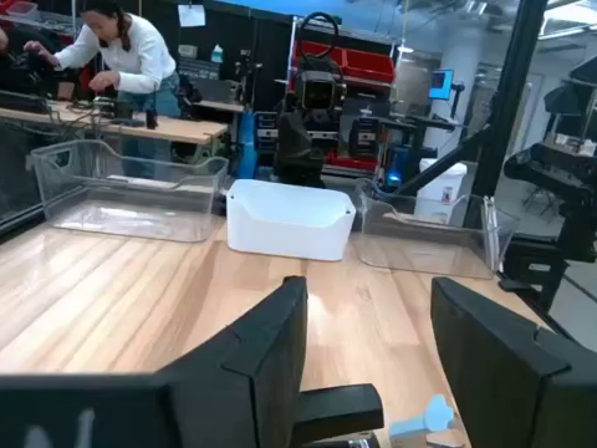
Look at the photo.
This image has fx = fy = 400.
Question: depth from camera for pixel 187,337
Answer in a sentence.
Answer: It's roughly 40.7 centimetres from the lens.

Question: depth from camera for pixel 460,321
Answer in a sentence.
Answer: It's roughly 8.3 centimetres from the lens.

Question: depth from camera for pixel 373,57
Answer in a sentence.
Answer: It's roughly 456.6 centimetres from the lens.

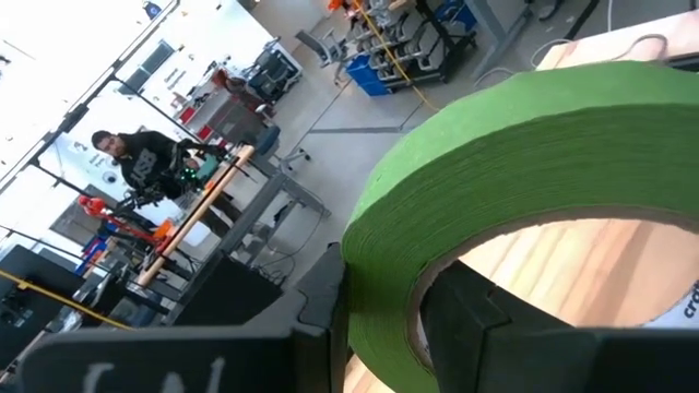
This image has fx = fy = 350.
Question: depth from camera for pixel 330,177
Answer in a sentence.
Answer: It's roughly 346.6 centimetres from the lens.

Question: depth from camera for pixel 79,46
Answer in a sentence.
Answer: It's roughly 350.5 centimetres from the lens.

Question: depth from camera for pixel 654,140
Answer in a sentence.
Answer: It's roughly 6.4 centimetres from the lens.

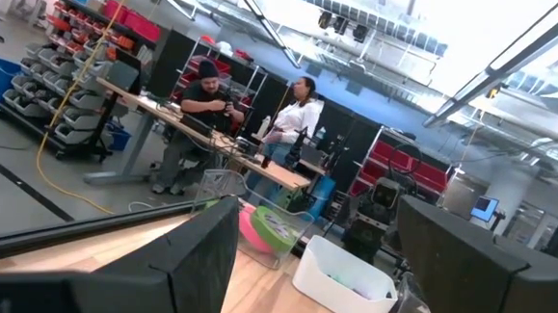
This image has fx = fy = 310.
Question: depth from camera for pixel 282,99
Answer in a sentence.
Answer: It's roughly 467.7 centimetres from the lens.

Question: depth from camera for pixel 504,133
Answer in a sentence.
Answer: It's roughly 406.8 centimetres from the lens.

Question: depth from camera for pixel 126,214
Answer in a sentence.
Answer: It's roughly 54.3 centimetres from the lens.

